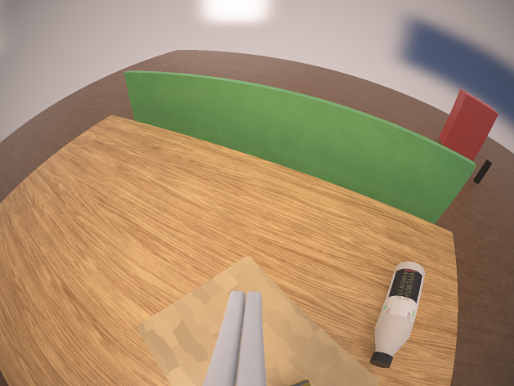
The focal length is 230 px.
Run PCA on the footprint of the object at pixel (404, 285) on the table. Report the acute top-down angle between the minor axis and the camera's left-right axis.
33 deg
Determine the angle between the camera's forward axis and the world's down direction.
45 deg
